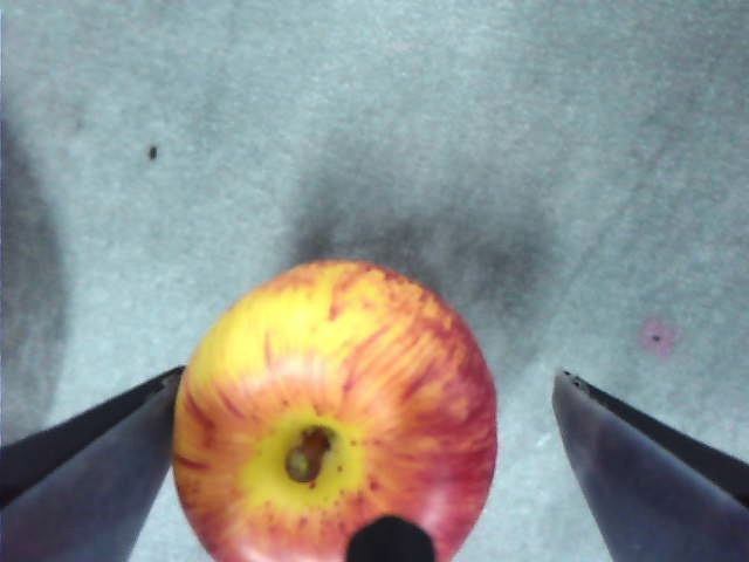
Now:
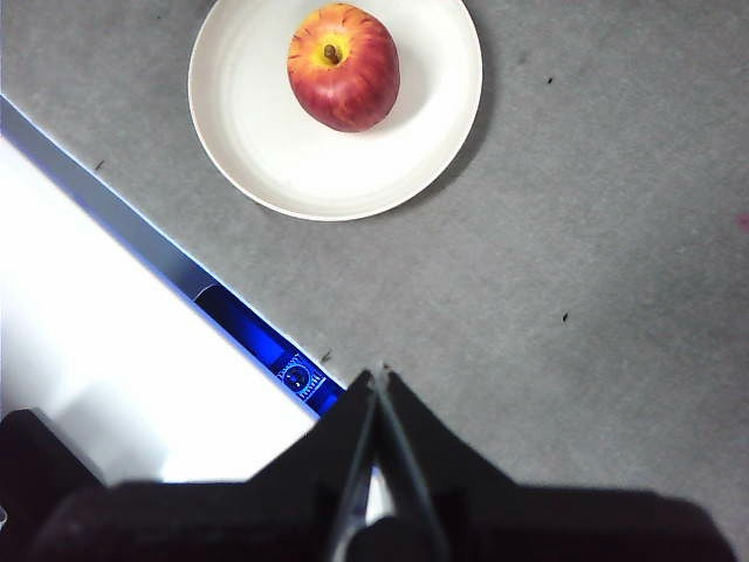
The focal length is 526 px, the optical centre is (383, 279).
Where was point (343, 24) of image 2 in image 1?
out of view
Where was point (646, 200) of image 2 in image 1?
hidden
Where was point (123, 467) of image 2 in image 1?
out of view
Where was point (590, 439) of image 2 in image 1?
out of view
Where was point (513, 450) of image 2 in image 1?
out of view
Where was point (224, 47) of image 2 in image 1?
out of view
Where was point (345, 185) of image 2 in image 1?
out of view
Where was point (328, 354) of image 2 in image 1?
out of view
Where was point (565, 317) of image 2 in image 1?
out of view
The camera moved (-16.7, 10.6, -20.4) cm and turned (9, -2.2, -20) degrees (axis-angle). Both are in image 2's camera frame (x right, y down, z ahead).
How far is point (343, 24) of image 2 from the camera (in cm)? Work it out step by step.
Same point in image 1: out of view, so can't triangulate
Depth by eye ≈ 31.4 cm
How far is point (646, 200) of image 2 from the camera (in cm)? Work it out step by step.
Same point in image 1: hidden, so can't triangulate
Depth by eye ≈ 35.5 cm
